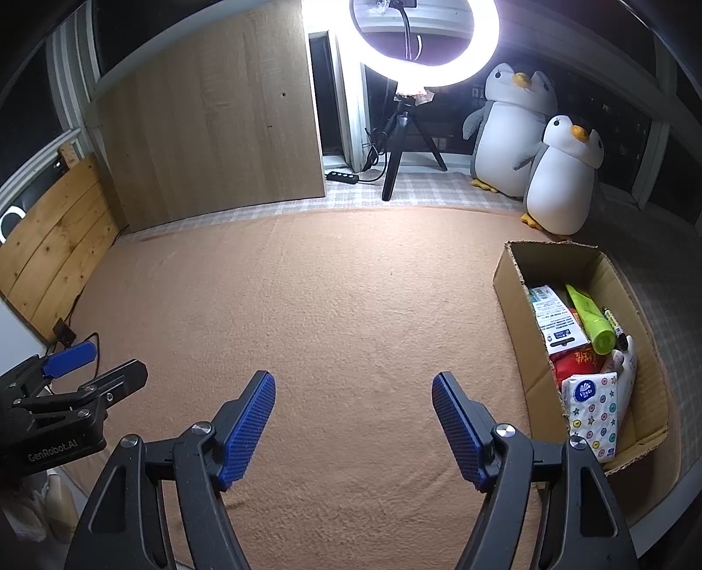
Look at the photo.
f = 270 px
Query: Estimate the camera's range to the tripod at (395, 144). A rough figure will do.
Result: ~41 cm
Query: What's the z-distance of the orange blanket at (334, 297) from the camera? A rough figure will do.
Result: ~32 cm
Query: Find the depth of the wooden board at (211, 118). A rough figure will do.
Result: ~37 cm
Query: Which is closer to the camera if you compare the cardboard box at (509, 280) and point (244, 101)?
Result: The cardboard box at (509, 280)
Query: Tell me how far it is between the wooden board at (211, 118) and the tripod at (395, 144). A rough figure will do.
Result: ~35 cm
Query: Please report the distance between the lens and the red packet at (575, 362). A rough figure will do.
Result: ~18 cm
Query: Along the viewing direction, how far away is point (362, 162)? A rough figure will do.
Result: ~52 cm
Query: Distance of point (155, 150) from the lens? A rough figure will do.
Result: ~40 cm
